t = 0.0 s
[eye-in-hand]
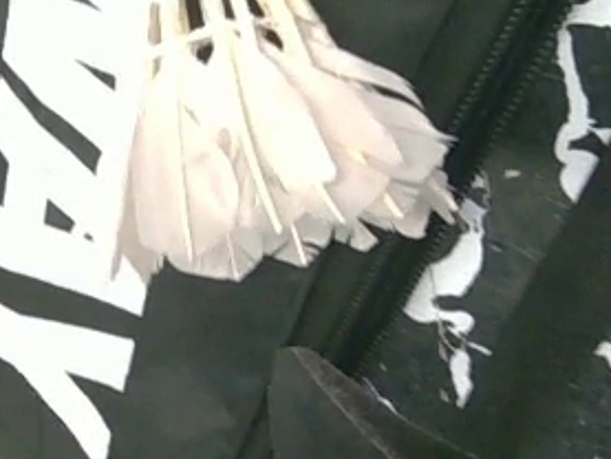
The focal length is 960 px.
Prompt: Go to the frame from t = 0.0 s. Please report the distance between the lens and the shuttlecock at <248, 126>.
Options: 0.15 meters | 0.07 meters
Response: 0.15 meters

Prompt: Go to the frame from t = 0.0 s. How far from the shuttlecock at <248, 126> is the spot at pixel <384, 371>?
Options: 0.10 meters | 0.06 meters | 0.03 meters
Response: 0.10 meters

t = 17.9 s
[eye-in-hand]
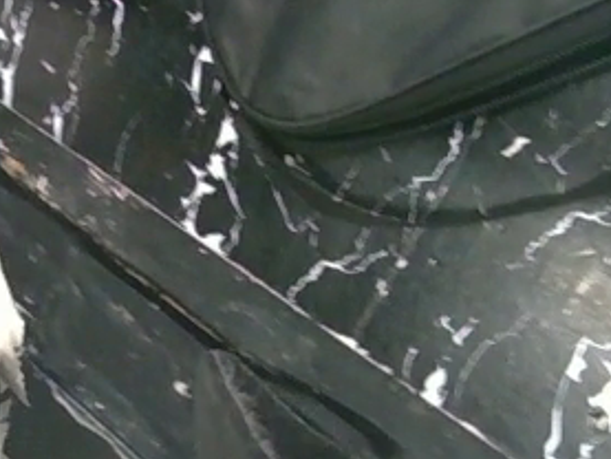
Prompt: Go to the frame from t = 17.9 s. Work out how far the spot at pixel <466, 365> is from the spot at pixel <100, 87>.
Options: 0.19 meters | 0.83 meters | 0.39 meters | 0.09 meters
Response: 0.19 meters

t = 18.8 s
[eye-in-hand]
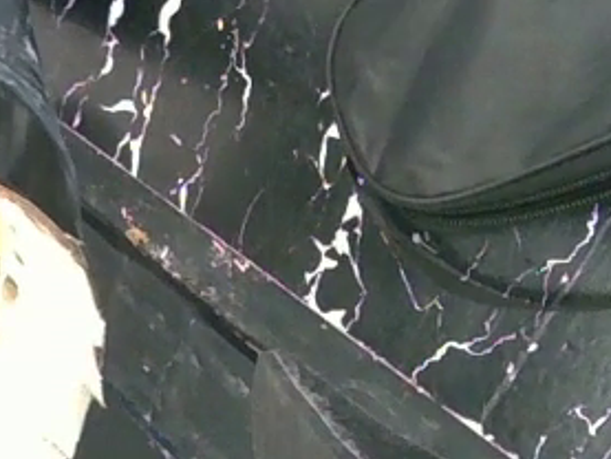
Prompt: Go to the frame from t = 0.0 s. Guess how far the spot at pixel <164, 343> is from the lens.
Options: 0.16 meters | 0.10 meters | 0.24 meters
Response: 0.24 meters

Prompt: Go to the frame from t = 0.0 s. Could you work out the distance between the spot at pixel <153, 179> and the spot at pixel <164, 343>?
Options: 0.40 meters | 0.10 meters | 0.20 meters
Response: 0.10 meters

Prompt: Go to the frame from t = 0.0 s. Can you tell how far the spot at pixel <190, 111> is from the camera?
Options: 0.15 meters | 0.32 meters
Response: 0.15 meters

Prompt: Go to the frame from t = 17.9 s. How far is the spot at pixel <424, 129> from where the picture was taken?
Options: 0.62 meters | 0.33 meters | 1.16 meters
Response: 0.33 meters

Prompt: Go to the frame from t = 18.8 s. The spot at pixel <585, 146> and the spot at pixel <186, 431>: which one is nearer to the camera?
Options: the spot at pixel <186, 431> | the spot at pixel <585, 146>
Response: the spot at pixel <585, 146>

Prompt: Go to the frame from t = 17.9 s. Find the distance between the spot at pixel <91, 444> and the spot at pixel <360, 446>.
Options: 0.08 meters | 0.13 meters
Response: 0.13 meters

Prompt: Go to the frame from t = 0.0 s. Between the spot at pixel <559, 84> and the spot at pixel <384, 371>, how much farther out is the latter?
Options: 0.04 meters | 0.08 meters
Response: 0.04 meters

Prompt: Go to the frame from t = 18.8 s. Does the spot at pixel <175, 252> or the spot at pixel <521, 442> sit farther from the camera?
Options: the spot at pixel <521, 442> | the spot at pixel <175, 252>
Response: the spot at pixel <175, 252>

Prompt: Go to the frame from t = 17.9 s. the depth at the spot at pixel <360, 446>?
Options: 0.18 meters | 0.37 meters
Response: 0.37 meters

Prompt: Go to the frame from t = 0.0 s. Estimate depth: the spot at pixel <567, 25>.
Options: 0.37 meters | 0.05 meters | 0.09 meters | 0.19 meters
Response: 0.19 meters

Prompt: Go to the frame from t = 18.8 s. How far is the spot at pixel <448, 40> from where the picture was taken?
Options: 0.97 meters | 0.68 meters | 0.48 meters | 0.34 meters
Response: 0.34 meters

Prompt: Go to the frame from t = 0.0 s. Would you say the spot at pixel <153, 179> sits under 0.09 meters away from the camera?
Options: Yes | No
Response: No

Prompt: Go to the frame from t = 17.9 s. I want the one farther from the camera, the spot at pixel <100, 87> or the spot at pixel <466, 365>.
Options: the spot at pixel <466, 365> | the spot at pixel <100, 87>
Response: the spot at pixel <100, 87>

